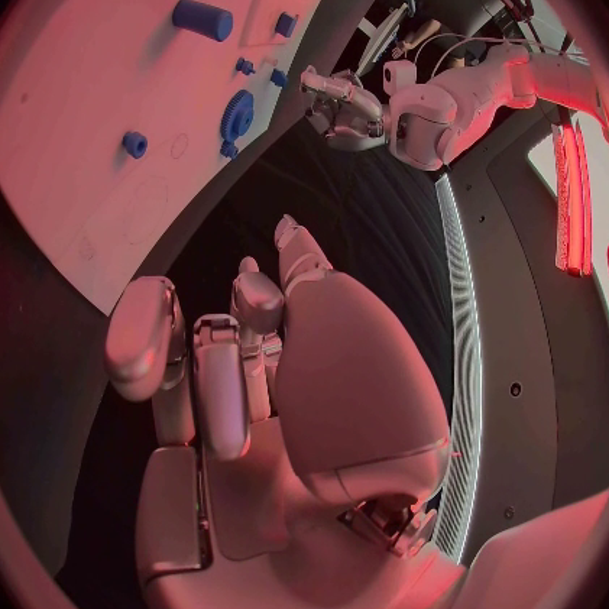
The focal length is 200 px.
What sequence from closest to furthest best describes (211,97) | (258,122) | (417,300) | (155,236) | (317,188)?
(211,97)
(155,236)
(258,122)
(317,188)
(417,300)

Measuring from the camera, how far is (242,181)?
419mm

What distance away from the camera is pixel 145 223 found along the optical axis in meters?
0.16

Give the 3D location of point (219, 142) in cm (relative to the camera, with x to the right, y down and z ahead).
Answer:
(-11.6, -17.6, 21.4)

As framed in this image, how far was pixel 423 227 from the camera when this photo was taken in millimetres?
1555

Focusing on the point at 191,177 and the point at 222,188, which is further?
the point at 222,188

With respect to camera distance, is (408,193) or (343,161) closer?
(343,161)

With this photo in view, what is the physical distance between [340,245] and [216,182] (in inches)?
22.05

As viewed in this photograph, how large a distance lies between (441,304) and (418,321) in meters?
0.57

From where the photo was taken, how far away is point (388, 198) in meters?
1.22

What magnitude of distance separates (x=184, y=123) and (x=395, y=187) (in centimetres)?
163.2

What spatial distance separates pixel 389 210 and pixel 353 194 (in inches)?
15.89

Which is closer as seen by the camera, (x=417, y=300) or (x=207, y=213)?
(x=207, y=213)

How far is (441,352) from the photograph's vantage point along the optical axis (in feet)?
4.14

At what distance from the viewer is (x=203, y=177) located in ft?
0.75

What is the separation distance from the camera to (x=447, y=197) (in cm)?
203.8

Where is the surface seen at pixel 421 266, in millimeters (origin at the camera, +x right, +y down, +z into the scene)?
(884, -224, 1307)

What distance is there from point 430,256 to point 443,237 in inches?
32.23

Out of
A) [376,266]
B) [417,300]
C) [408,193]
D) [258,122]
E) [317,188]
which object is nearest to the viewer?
[258,122]

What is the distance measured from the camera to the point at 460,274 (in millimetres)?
1686

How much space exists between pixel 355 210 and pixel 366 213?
10.8 centimetres

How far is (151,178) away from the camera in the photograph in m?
0.13

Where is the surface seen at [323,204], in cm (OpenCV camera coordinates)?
(7.8, -33.0, 76.3)
